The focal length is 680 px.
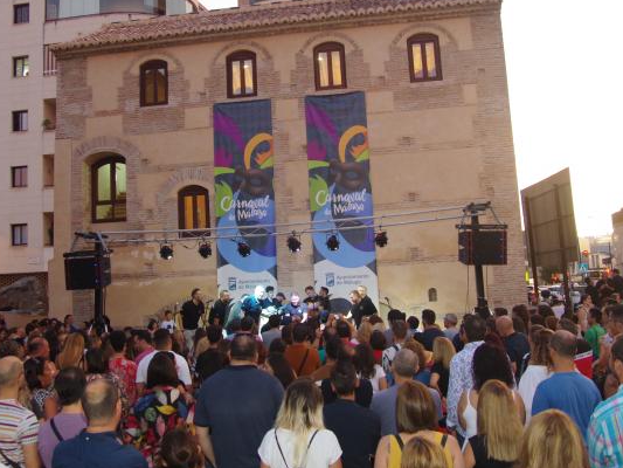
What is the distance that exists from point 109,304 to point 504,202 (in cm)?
1174

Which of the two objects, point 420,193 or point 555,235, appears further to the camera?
point 420,193

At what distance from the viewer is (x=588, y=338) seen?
367 inches

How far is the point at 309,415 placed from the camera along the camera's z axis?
4177 millimetres

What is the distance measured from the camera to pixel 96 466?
3.55m

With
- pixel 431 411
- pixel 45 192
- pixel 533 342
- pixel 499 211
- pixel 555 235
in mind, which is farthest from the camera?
pixel 45 192

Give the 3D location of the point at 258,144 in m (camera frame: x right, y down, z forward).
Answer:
(-1.56, -2.64, 19.77)

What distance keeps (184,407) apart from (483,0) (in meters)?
16.8

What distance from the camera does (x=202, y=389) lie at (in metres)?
5.03

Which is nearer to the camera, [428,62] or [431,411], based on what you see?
[431,411]

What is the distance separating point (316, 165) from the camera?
19461 millimetres

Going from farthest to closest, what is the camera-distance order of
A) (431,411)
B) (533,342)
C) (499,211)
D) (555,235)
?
1. (499,211)
2. (555,235)
3. (533,342)
4. (431,411)

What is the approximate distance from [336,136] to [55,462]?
1653cm

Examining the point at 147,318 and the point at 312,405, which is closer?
the point at 312,405

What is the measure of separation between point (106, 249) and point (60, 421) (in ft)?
38.7

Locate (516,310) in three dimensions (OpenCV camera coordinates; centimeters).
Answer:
(298, 111, 1013)

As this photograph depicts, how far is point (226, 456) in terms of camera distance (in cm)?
481

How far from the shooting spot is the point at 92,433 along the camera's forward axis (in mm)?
3659

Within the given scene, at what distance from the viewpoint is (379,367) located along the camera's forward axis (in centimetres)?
691

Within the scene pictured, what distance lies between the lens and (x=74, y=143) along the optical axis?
20479 millimetres

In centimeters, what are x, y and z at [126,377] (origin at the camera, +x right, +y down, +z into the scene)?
(-189, 146, 685)

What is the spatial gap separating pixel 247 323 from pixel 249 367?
441 cm

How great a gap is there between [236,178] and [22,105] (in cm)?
1685
